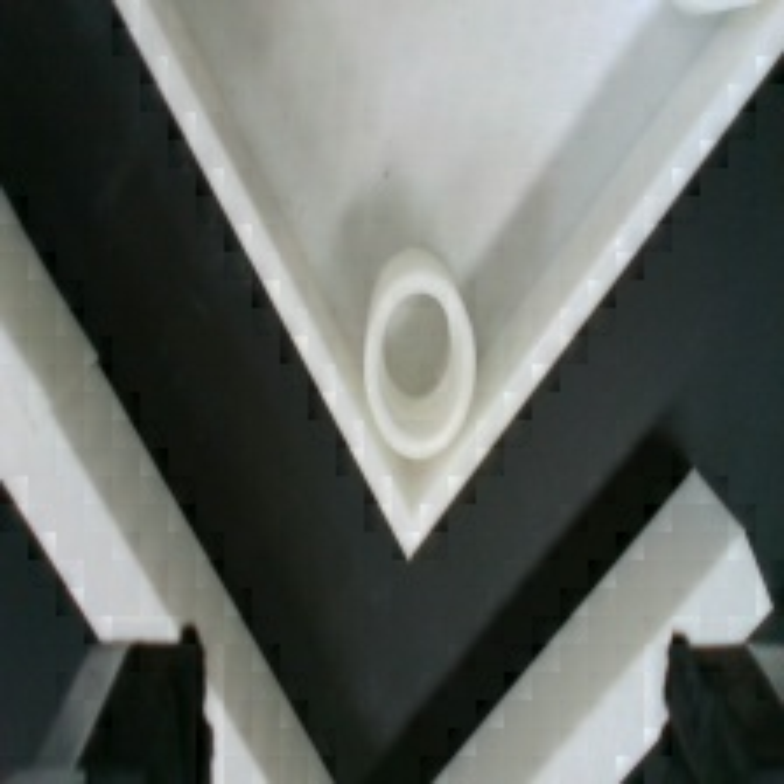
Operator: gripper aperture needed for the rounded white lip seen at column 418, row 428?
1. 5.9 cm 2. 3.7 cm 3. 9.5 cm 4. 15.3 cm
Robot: 2
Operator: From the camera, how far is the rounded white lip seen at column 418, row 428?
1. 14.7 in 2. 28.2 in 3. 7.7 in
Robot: 3
